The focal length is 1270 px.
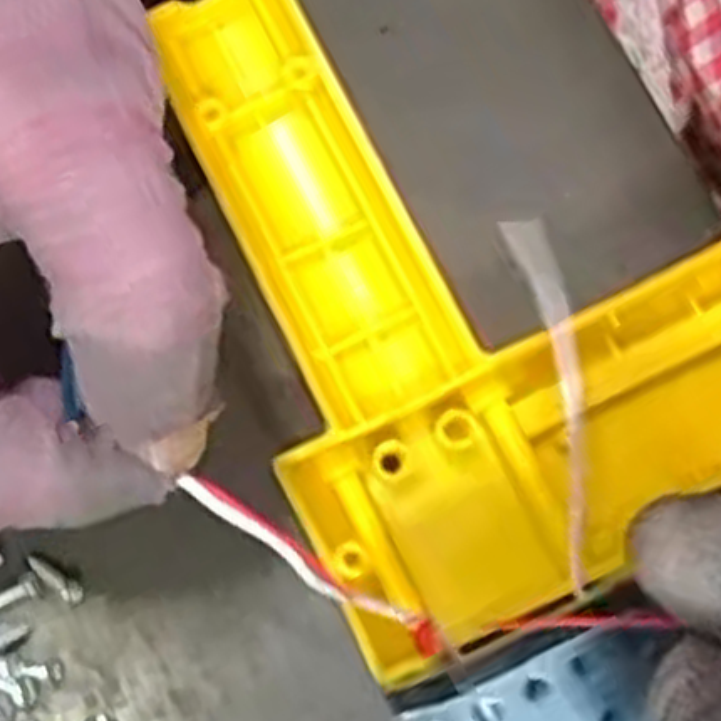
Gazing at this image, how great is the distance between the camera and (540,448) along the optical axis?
0.28m

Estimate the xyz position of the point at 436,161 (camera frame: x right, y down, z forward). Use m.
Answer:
(0.018, -0.048, 0.309)

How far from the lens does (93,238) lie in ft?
0.61

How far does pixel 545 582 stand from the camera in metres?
0.28

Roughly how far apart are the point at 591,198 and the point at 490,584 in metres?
0.09

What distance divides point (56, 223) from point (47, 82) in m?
0.02

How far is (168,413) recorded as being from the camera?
20.2cm

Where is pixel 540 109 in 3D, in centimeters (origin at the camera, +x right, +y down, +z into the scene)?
(4.4, -6.1, 31.4)

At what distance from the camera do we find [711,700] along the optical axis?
17.9 cm

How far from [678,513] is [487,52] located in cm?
15.3

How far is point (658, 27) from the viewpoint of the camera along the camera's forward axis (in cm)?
35.6

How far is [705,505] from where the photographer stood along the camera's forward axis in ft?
0.67

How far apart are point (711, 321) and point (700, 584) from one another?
0.309ft

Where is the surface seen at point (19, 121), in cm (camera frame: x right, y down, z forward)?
(-5.0, -3.5, 18.2)

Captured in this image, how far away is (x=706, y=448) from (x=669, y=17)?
5.31 inches

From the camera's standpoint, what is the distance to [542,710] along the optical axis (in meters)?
0.24

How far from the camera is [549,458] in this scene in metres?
0.28
